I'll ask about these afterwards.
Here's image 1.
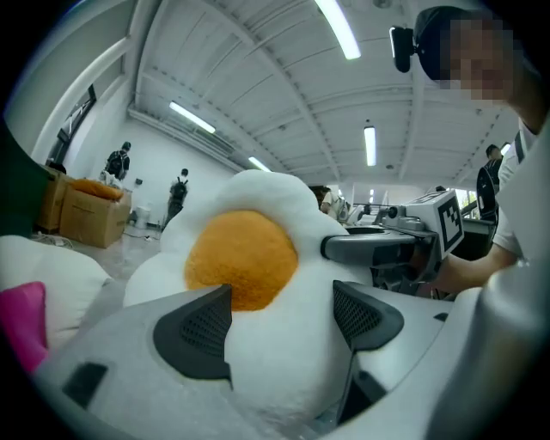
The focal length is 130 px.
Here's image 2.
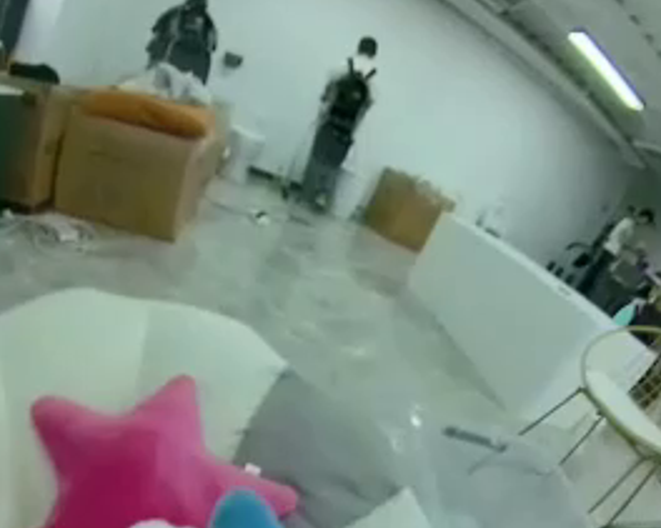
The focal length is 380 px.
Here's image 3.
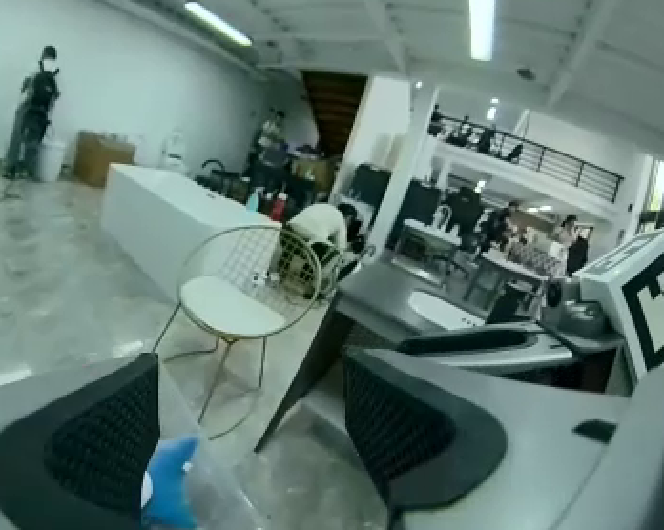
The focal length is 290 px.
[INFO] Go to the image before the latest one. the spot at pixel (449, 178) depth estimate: 4.61 m
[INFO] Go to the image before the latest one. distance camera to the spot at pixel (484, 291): 1.93 m
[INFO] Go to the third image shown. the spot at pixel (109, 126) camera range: 3.01 m
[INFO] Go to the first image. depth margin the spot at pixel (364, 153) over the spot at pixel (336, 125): 0.53 m
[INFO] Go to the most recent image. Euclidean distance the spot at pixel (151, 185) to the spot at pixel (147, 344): 1.14 m
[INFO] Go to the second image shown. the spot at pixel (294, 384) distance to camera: 0.61 m
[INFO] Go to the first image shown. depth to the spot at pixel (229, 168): 4.27 m
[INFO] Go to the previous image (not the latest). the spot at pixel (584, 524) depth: 0.56 m
